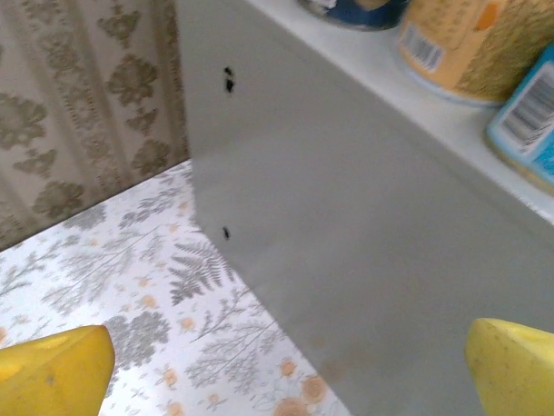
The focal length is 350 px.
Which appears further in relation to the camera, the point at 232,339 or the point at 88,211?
the point at 88,211

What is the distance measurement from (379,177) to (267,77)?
98 mm

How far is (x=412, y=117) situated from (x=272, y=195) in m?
0.157

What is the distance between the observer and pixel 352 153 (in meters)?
0.201

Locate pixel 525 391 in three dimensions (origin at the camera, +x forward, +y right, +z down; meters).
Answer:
(0.071, 0.051, 0.038)

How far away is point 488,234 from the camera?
0.157m

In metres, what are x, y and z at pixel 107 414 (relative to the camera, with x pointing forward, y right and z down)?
(0.370, -0.179, 0.218)

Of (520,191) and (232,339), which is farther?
(232,339)

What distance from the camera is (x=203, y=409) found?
1.258 ft

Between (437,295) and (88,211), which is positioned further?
(88,211)

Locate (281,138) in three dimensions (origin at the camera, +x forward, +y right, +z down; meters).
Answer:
(0.248, 0.004, -0.049)

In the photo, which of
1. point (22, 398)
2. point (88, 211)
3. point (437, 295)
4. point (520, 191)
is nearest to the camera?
point (22, 398)

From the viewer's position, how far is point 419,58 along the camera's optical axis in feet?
0.570

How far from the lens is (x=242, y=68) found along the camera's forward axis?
246mm

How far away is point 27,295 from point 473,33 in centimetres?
51.5

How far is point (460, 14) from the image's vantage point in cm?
15.0

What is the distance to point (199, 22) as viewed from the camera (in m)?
0.261

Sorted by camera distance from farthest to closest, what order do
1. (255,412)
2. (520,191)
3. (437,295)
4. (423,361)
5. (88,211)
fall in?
(88,211)
(255,412)
(423,361)
(437,295)
(520,191)

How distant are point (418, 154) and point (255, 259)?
265mm

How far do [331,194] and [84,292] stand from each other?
0.367 metres

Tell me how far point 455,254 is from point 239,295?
0.334 meters

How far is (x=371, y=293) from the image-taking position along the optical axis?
0.251 metres

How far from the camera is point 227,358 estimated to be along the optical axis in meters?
0.418
